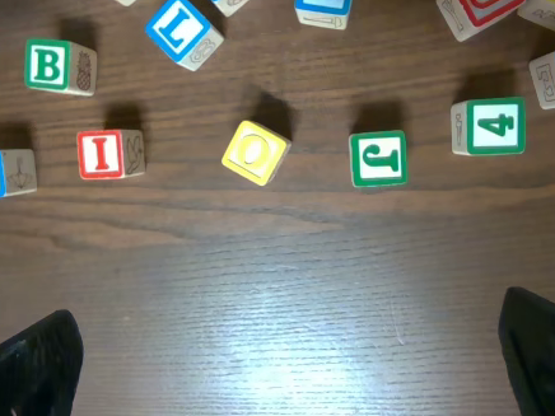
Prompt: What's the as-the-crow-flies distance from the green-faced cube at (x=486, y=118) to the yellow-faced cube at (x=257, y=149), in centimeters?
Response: ~12.7 centimeters

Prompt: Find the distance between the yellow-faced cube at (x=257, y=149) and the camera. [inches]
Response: ~9.4 inches

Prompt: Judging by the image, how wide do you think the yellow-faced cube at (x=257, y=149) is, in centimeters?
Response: ~3.1 centimeters

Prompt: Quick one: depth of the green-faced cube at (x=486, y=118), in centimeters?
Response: ~22.2 centimeters

